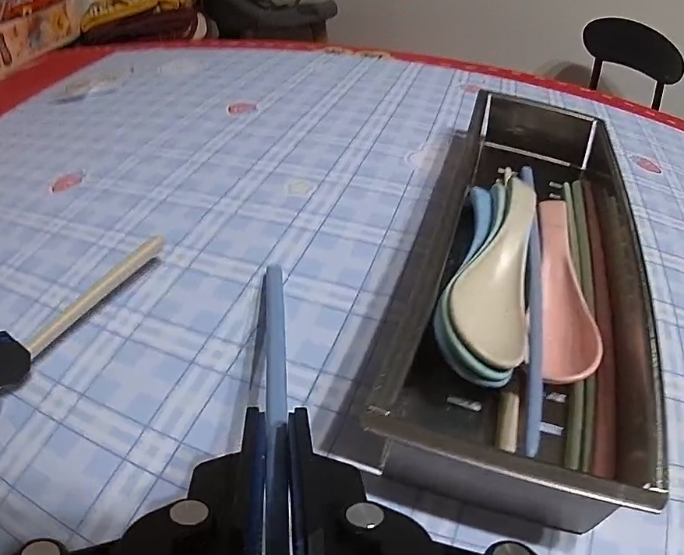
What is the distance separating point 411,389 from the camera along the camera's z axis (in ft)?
0.595

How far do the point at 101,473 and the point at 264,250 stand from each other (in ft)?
0.453

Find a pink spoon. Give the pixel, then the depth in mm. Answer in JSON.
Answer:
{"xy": [569, 310], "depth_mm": 195}

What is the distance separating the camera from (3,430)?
0.511 ft

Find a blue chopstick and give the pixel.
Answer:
(273,341)

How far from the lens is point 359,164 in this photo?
0.314 m

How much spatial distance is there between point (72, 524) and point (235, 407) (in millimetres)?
77

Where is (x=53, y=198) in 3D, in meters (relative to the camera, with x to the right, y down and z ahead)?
(-0.201, -0.059, 0.291)

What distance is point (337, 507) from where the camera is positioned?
0.083m

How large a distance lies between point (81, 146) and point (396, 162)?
259 mm

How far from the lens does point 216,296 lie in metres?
0.219

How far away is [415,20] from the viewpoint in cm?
112.2

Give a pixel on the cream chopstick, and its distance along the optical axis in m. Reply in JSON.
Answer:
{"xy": [96, 296], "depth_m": 0.206}

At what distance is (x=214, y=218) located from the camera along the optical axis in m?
0.267

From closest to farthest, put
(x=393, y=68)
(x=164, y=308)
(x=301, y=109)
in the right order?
(x=164, y=308), (x=301, y=109), (x=393, y=68)

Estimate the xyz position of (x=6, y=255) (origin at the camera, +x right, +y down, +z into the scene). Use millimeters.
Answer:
(-205, -16, 243)

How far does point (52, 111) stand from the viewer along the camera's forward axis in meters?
0.427

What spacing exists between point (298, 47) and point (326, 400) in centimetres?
49.2

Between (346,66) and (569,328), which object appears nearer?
(569,328)

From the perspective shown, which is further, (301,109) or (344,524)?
(301,109)

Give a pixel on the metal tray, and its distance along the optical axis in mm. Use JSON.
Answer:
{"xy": [533, 476], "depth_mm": 114}
